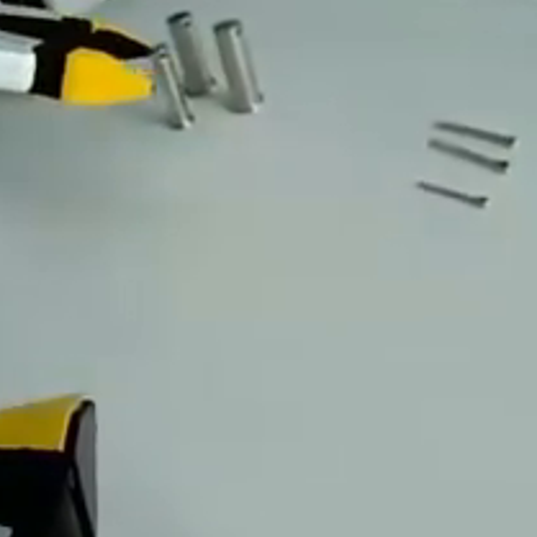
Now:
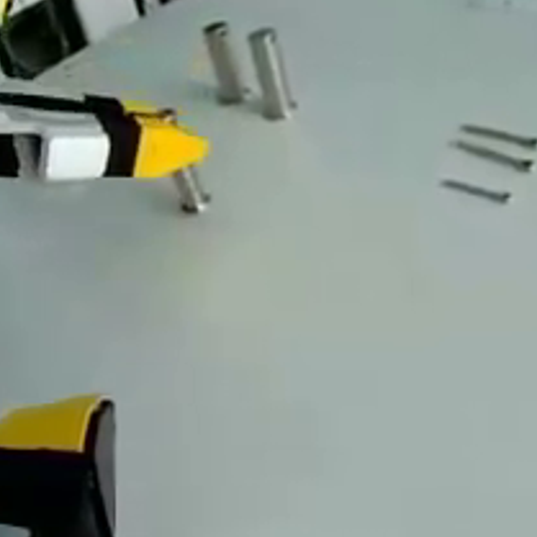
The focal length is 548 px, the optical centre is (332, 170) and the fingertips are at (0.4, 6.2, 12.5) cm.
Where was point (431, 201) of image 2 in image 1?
[406, 199]
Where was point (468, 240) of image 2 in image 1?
[445, 239]
